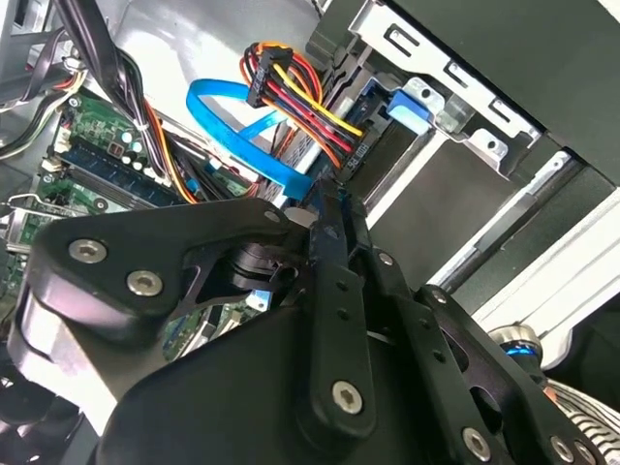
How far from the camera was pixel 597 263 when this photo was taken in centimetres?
38.4

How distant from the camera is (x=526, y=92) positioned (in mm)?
130

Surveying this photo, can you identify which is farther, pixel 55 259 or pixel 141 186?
pixel 141 186

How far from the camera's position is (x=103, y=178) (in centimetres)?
28.3

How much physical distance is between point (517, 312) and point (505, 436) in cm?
38.3

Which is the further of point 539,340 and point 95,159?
point 539,340

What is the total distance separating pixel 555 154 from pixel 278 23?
206 millimetres

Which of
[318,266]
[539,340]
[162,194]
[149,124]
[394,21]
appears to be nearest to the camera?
[318,266]

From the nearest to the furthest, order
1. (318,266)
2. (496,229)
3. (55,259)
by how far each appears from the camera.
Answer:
(55,259), (318,266), (496,229)

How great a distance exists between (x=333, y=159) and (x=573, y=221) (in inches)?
3.99

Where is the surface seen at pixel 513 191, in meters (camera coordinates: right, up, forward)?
(0.086, 0.017, 0.160)

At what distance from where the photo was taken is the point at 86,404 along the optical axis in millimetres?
69

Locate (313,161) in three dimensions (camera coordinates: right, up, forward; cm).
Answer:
(0.2, 3.1, 16.9)

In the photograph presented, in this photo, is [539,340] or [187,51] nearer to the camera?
[187,51]

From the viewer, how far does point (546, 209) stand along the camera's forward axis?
0.502 ft

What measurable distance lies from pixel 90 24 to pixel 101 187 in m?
0.163

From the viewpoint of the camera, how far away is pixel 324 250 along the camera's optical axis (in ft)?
0.347

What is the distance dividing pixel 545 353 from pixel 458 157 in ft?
1.103

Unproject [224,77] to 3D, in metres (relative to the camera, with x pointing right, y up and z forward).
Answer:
(-0.063, 0.116, 0.290)

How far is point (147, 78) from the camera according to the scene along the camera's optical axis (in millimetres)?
290

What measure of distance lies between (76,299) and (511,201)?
0.516ft

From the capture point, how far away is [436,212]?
0.741 ft

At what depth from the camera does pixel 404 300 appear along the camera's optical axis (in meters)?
0.099
